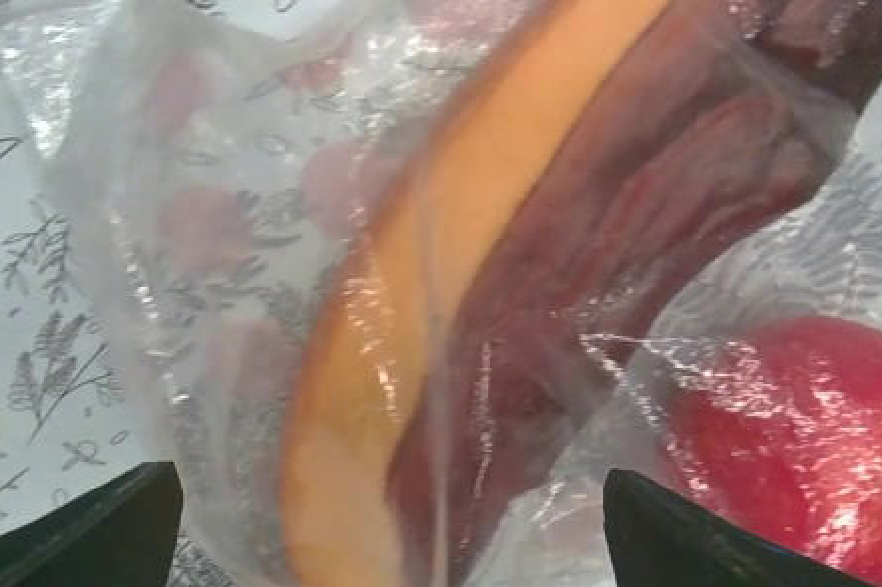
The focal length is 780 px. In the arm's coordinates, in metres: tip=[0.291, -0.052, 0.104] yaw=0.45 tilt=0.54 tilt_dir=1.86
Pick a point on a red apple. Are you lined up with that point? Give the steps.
Red apple: at (821, 436)
Spot straight below the gripper: (370, 378)
Offset right in the image ~ 0.103 m
Offset up in the image ~ -0.004 m
Image right, in the arm's axes = (cos(yaw), sin(yaw)) = (cos(0.45), sin(0.45)) = (0.900, 0.435)
Image up, in the arm's axes = (-sin(yaw), cos(yaw)) = (-0.435, 0.900)
Move = offset right * image right + offset up * image up = 0.103 * (0.900, 0.435) + (-0.004) * (-0.435, 0.900) = (0.094, 0.041) m
Target = tip + move = (0.291, -0.052) + (0.094, 0.041) = (0.385, -0.011) m
Distance to move = sqrt(0.094**2 + 0.041**2) = 0.103 m
Lined up (within 0.02 m)? 0.103 >= 0.02, so no
